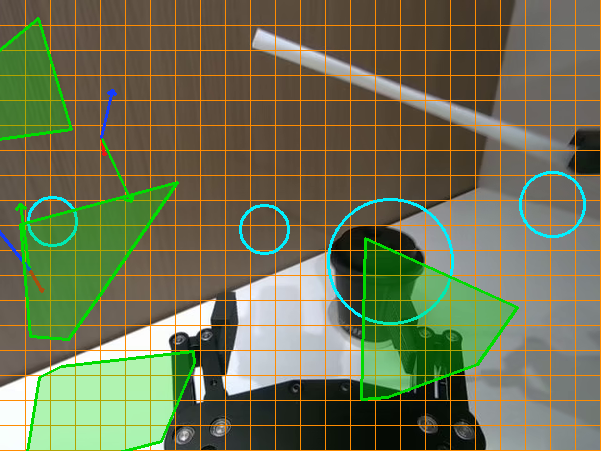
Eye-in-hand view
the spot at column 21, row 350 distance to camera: 327 millimeters
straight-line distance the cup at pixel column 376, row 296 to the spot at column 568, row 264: 304 millimeters
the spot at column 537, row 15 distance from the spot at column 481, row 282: 524 millimeters
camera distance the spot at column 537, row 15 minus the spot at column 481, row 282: 212 millimeters
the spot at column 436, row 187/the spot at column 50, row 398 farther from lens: the spot at column 436, row 187
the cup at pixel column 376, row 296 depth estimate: 321 millimeters
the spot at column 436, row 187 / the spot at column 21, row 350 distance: 603 millimeters
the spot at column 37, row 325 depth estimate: 328 millimeters
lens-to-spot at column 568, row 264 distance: 458 millimeters
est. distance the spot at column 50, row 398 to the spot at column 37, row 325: 64 millimeters
